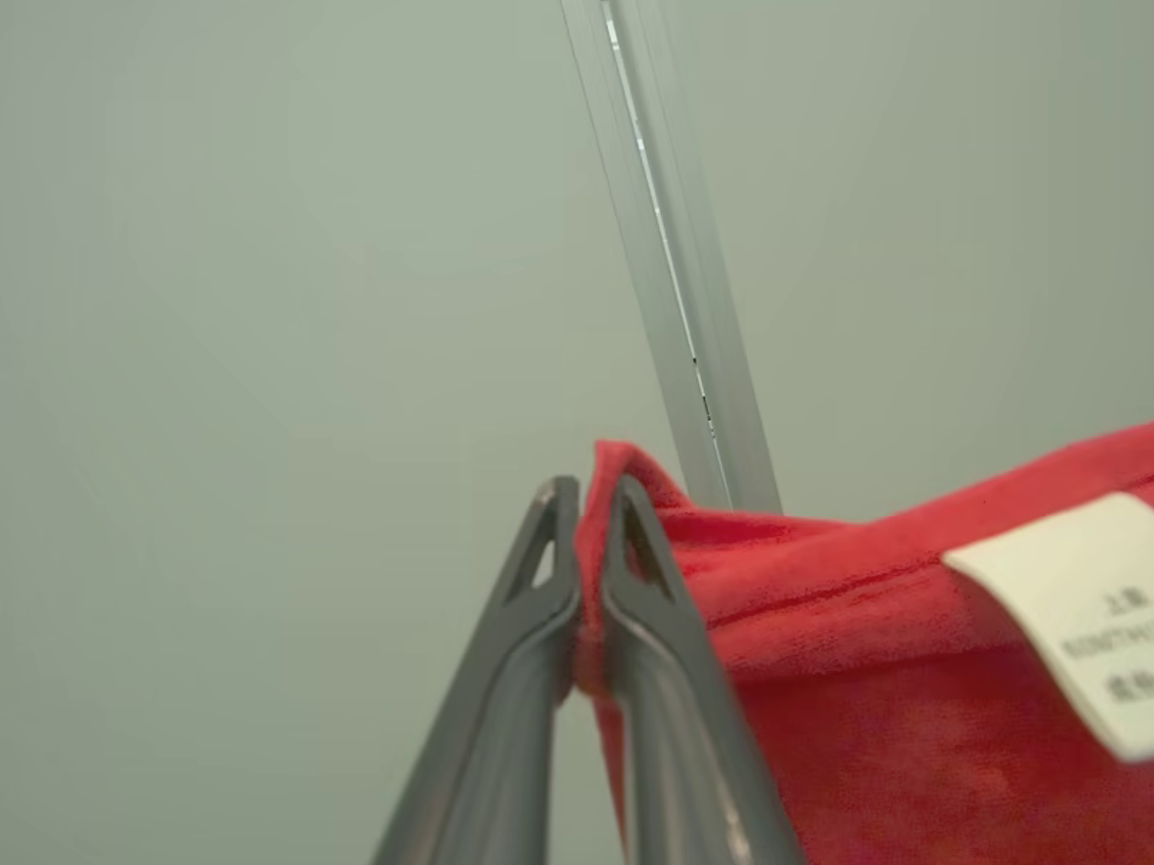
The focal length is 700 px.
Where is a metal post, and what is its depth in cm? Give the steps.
Position in the image: (672, 253)
Edge pixels: (624, 250), (715, 228)
Size in the image = sqrt((715 - 624)^2 + (250 - 228)^2) = 94 px
True size ≈ 6.6 cm
Depth = focal length * true size / size in the image = 700 * 6.6 / 94 = 49.1 cm
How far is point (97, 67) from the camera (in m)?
0.43
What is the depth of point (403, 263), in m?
0.47
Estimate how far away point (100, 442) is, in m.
0.45
